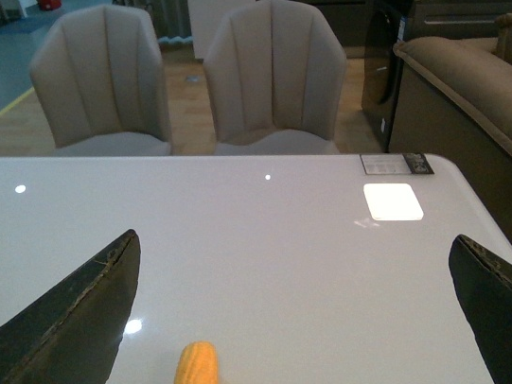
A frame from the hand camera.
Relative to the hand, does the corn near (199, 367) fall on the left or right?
Left.
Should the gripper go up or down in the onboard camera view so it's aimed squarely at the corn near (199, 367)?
Down.
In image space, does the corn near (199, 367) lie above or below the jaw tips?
Below.
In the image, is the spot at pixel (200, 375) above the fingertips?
No.
